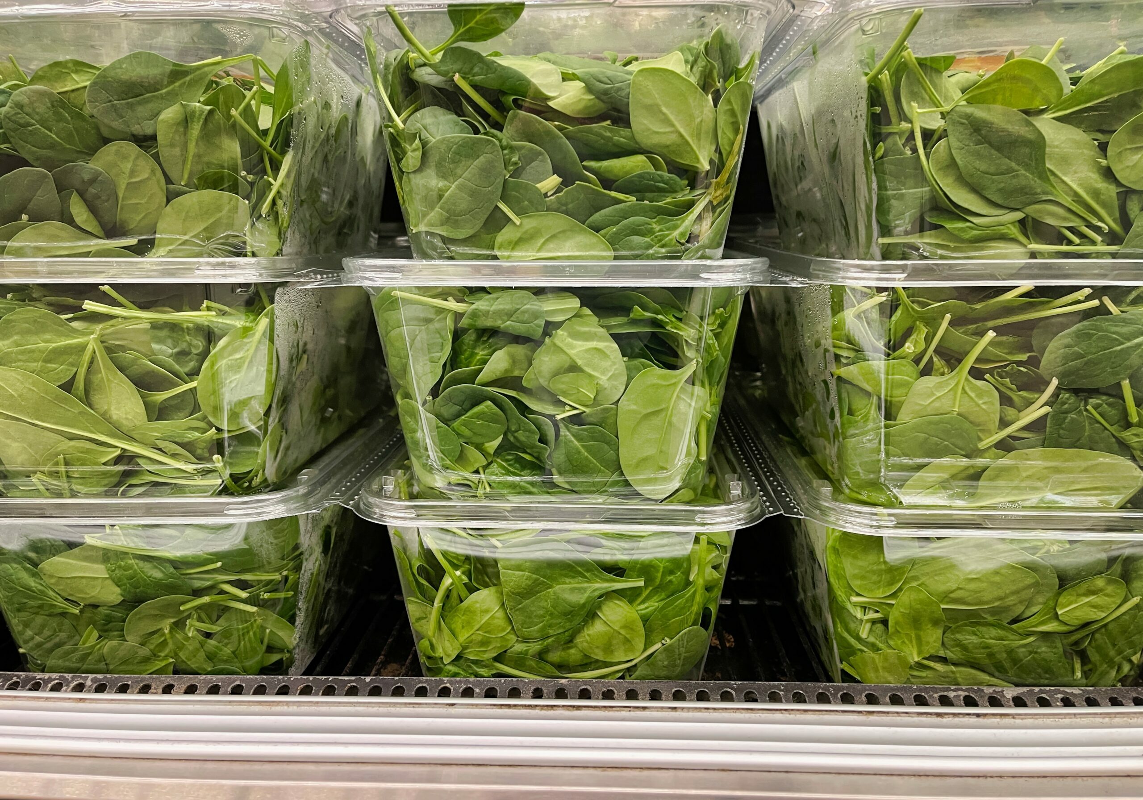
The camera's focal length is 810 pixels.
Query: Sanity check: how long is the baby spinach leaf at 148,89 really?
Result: 2.9 inches
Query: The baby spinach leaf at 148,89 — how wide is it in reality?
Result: 1.4 inches
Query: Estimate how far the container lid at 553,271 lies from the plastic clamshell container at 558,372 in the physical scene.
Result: 1.8 inches
